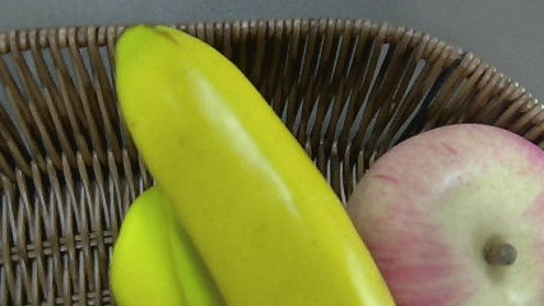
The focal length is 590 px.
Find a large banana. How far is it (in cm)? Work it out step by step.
Pixel: (274, 237)
Endpoints: (219, 292), (357, 234)
Span in pixels = √((357 - 219)² + (292 - 234)²) = 150 px
Real span ≈ 3.9 cm
Distance from the camera = focal length · real span / span in pixels = 590 · 3.9 / 150 = 15.3 cm
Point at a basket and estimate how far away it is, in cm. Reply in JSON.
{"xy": [8, 174], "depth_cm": 22.4}
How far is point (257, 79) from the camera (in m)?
0.22
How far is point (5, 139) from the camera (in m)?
0.22
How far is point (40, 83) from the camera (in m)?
0.21
